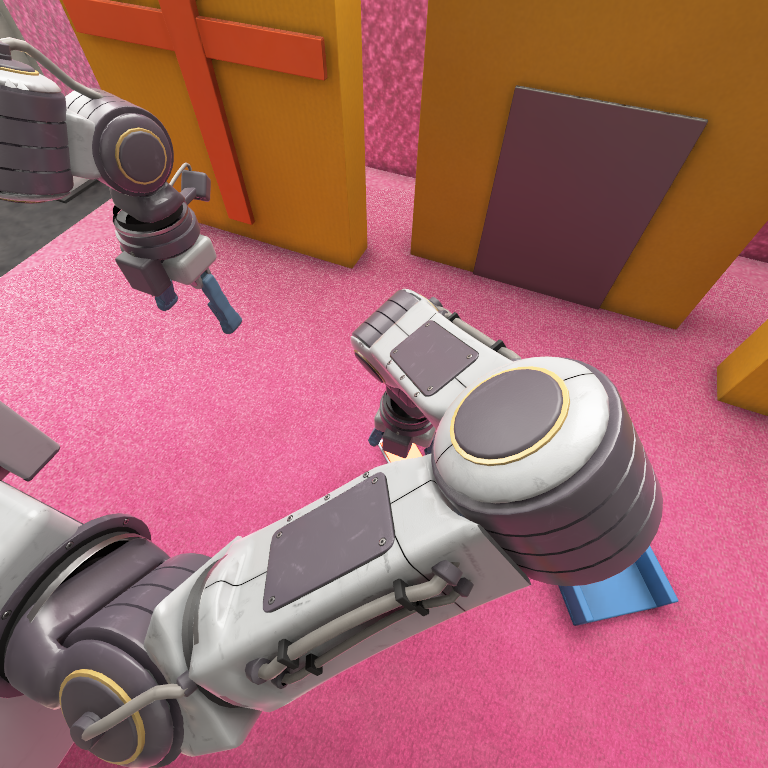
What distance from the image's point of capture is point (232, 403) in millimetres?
723

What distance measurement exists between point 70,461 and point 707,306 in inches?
46.55

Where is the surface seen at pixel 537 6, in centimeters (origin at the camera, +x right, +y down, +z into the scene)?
(19.8, -48.7, 55.4)

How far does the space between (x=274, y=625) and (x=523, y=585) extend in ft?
0.381

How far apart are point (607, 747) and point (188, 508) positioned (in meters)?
0.591

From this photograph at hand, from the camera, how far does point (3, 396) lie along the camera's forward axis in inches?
28.62

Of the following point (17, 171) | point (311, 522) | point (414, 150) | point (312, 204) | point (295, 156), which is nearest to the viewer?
point (311, 522)

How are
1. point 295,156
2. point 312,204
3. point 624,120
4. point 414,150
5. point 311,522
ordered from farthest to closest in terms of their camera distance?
point 414,150 > point 312,204 > point 295,156 > point 624,120 > point 311,522

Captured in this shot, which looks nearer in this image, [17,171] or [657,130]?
[17,171]

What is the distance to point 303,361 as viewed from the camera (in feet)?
2.542

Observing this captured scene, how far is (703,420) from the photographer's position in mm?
711

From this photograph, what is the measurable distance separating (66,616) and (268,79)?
0.744 meters

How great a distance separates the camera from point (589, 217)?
724mm

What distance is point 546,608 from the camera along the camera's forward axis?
55.0 cm

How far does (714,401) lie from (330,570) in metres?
0.795

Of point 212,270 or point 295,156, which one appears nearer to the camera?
point 295,156

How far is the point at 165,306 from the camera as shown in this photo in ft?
1.585

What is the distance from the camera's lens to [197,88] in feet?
2.368

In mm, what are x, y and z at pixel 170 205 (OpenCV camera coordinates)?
(-178, -149, 358)

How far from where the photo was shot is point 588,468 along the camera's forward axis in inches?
6.15

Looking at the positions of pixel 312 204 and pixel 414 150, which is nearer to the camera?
pixel 312 204

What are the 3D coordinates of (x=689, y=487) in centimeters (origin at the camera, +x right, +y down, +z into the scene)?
(45.8, 15.5, 64.4)

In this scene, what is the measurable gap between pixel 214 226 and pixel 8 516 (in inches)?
35.00
